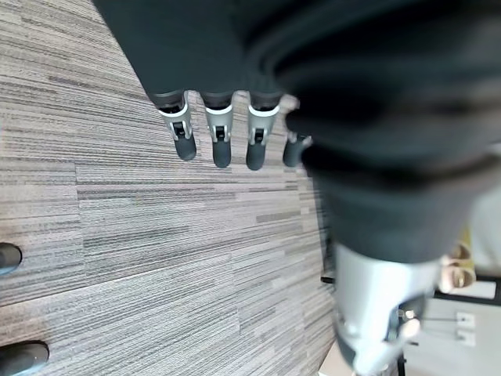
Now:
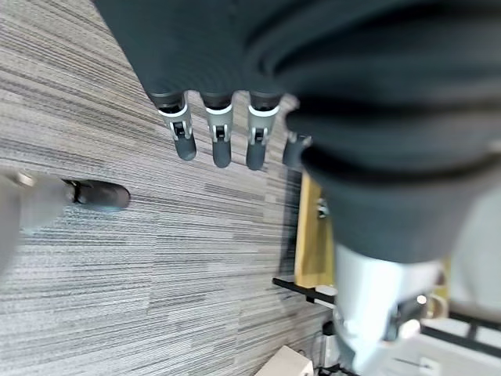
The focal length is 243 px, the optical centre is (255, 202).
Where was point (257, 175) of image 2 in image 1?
[291, 195]
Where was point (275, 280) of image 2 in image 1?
[322, 278]
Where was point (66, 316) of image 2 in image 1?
[191, 352]
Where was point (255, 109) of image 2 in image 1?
on the gripper
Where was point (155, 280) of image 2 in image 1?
[239, 306]
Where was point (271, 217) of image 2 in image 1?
[308, 226]
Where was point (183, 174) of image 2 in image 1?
[239, 215]
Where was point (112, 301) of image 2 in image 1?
[216, 332]
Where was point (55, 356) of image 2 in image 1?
out of view
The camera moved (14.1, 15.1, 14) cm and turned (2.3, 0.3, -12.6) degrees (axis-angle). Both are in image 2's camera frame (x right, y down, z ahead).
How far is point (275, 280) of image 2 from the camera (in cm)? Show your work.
Same point in image 1: (322, 278)
Lens distortion: small
Without the rotation = (322, 278) rotated by (-2.3, -0.3, 12.6) degrees = (302, 302)
Disparity in x = 302 - 275 = 27 px
Pixels from centre = 302 - 255 = 47 px
Depth = (focal length × move right - pixels from centre × move ahead) / disparity = (243 × 14.1 - 47 × 14) / 27 = (3426.3 - 658) / 27 = 2768.3 / 27 = 102.5 cm
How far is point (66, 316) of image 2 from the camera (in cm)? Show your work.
Same point in image 1: (191, 352)
Lens distortion: small
Without the rotation = (191, 352) rotated by (-2.3, -0.3, 12.6) degrees = (155, 348)
Disparity in x = 155 - 66 = 89 px
Pixels from centre = 155 - 255 = -100 px
Depth = (focal length × move right - pixels from centre × move ahead) / disparity = (243 × 14.1 - (-100) × 14) / 89 = (3426.3 - (-1400)) / 89 = 4826.3 / 89 = 54.2 cm
